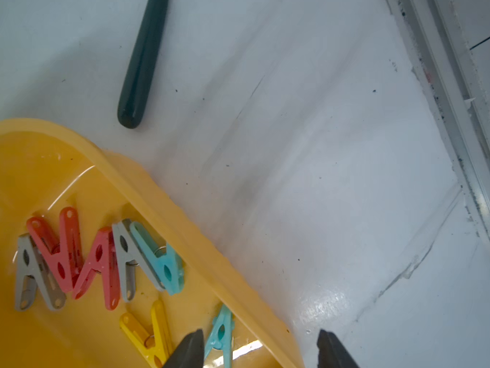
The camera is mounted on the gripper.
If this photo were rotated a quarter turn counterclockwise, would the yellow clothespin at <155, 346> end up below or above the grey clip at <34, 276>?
above
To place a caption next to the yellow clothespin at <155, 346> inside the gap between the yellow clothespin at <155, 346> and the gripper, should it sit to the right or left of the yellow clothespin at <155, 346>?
right
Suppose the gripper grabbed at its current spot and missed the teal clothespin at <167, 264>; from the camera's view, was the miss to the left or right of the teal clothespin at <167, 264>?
right
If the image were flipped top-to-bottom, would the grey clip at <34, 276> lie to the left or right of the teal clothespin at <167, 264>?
left
